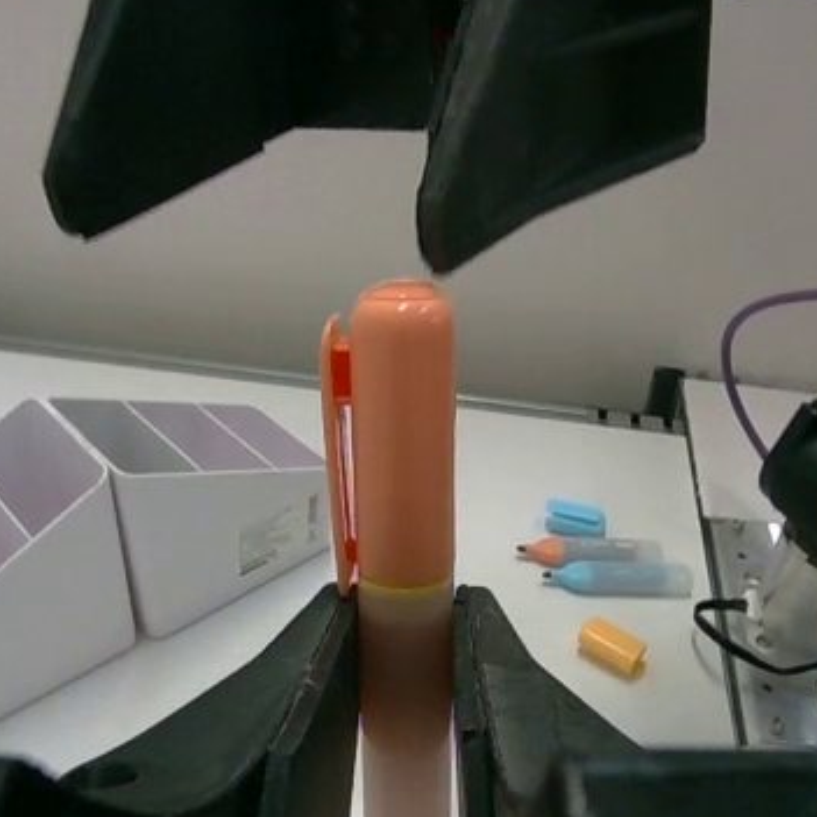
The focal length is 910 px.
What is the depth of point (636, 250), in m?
0.771
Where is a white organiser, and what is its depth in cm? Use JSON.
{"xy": [89, 522], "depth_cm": 47.7}
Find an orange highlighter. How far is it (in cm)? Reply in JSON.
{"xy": [382, 371], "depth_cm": 11.7}
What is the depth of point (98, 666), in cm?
54.0
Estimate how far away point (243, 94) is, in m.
0.190
